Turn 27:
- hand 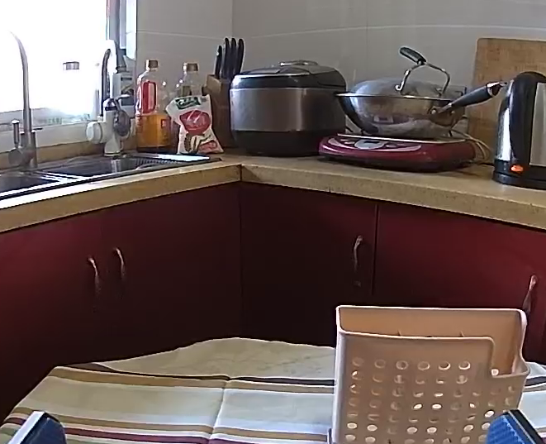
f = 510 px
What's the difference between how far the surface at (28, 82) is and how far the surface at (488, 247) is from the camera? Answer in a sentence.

The surface at (28, 82) is 34.1 cm farther back.

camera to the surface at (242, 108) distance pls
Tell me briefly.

Somewhere near 131.3 cm.

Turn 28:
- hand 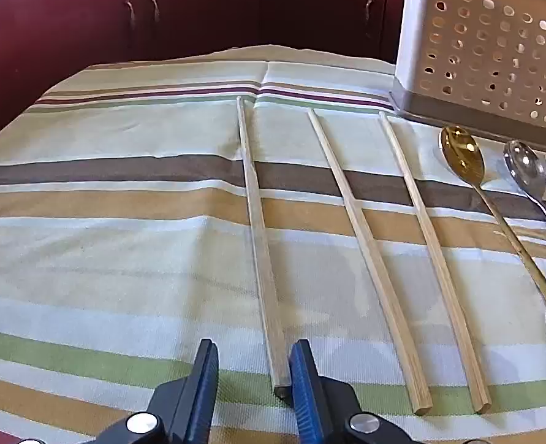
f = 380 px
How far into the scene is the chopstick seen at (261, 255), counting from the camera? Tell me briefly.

16.9 cm from the camera.

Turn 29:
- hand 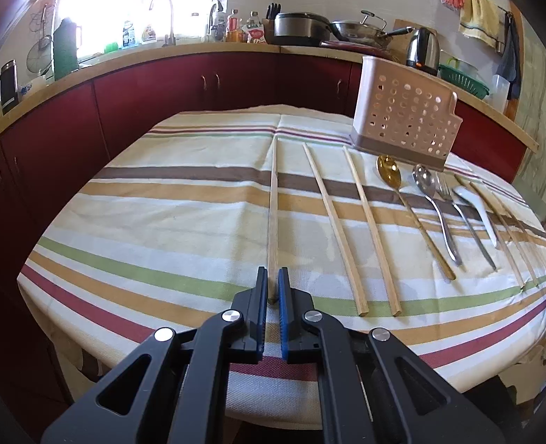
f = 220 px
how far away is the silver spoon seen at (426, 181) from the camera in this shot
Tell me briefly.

About 23.0 cm from the camera.

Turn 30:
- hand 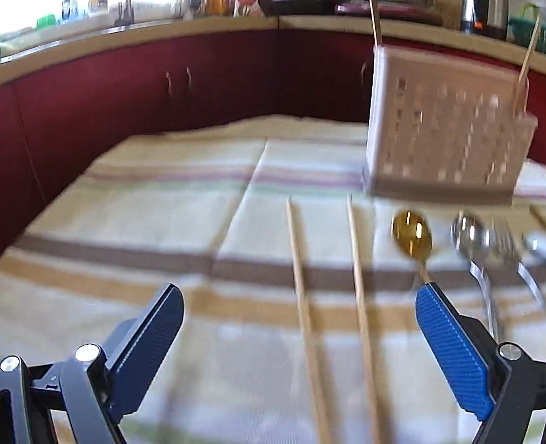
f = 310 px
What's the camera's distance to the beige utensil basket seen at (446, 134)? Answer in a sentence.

The camera is 25.4 cm from the beige utensil basket seen at (446, 134).

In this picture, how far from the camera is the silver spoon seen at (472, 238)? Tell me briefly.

Close to 23.0 cm.

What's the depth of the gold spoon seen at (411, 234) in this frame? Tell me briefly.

Maybe 23.7 cm.

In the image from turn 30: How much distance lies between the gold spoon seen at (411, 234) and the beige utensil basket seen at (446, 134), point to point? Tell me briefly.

Straight line: 10.6 cm.

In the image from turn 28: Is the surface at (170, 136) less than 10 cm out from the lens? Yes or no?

No.

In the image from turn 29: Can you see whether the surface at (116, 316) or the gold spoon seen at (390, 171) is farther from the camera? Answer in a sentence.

My answer is the gold spoon seen at (390, 171).

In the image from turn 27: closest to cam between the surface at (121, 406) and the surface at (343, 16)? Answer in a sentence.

The surface at (121, 406) is nearer.

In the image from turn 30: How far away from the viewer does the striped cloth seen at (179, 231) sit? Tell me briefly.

Approximately 27.2 cm.

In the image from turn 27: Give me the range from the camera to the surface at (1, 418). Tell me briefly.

77.3 cm, roughly.

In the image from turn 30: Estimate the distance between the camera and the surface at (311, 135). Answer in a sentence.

I'd say 48.5 cm.

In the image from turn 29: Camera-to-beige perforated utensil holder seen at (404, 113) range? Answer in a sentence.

That's 24.1 cm.

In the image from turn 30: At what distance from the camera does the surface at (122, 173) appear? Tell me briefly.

36.9 cm or so.

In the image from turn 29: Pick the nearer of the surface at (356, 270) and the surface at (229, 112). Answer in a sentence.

The surface at (356, 270) is closest.

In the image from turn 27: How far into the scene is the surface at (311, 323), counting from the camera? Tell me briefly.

Depth: 114.3 cm.

